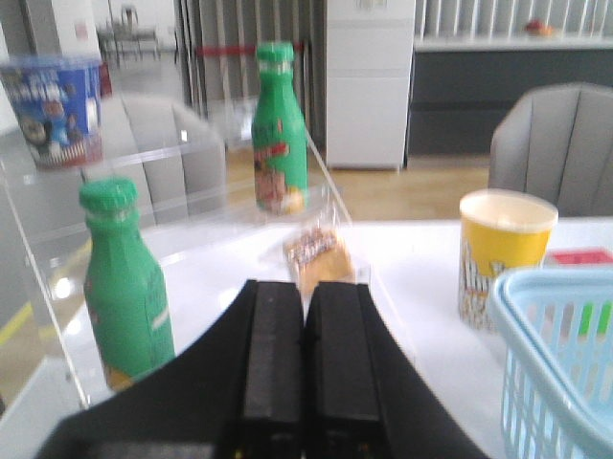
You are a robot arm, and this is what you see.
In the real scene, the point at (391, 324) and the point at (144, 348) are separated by 15 inches, point to point.
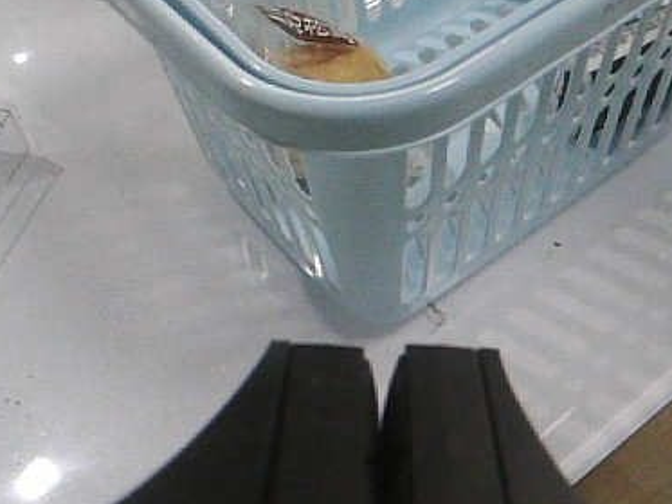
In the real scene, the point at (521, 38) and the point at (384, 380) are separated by 8 inches, point to point.
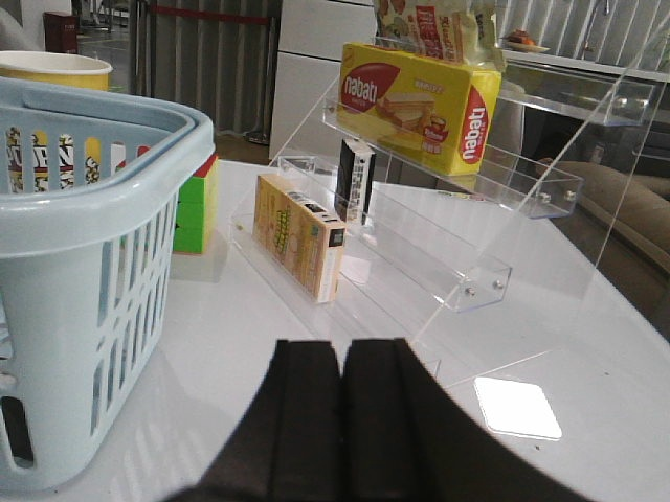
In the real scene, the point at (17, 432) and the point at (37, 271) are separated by 4 inches, point to point.
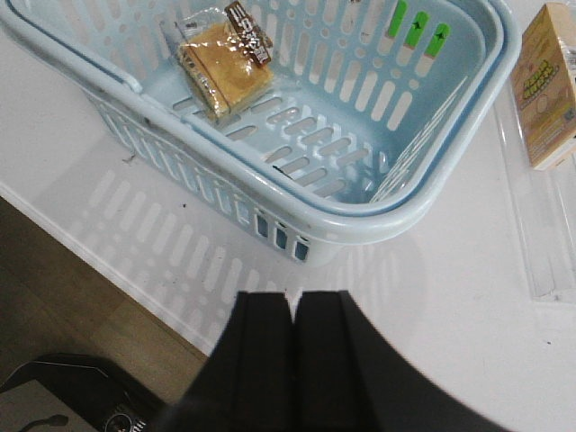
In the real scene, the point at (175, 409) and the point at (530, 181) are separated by 19 inches, point to point.
